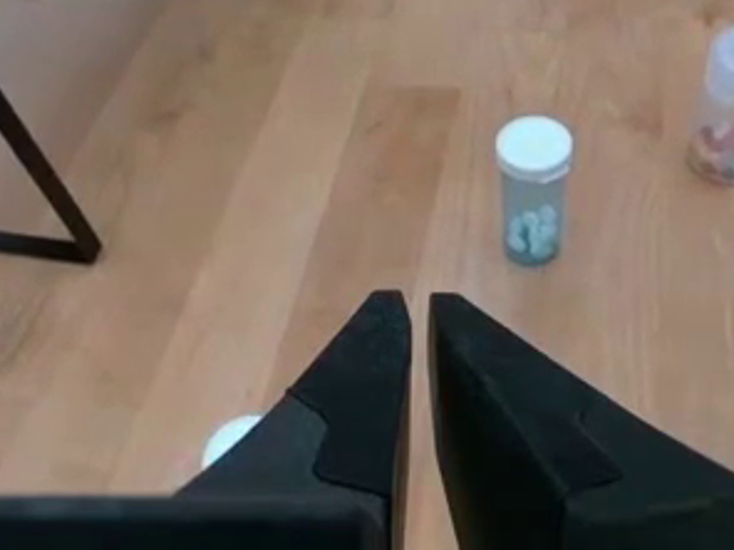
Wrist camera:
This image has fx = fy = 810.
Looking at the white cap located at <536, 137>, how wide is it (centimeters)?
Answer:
About 2.5 centimeters.
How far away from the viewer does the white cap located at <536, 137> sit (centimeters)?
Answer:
The white cap located at <536, 137> sits about 28.4 centimeters away.
